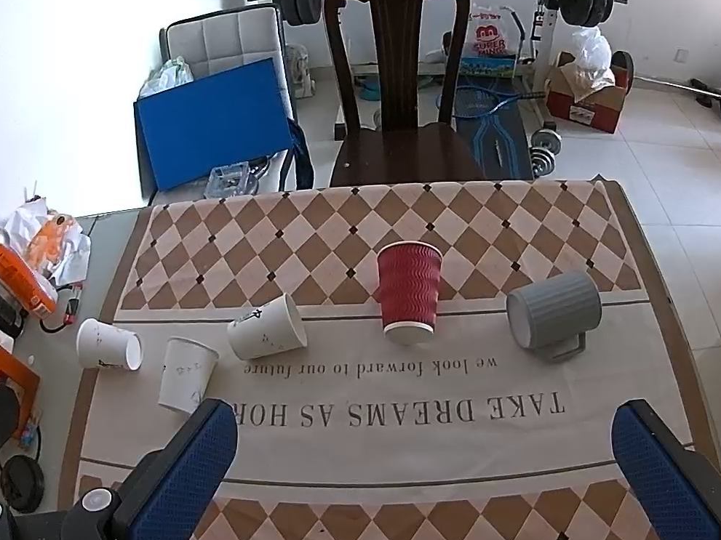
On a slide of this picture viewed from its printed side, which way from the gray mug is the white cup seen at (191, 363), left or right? left
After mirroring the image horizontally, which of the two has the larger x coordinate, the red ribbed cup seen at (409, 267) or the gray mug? the red ribbed cup
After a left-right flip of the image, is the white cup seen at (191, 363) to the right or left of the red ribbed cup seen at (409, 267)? right
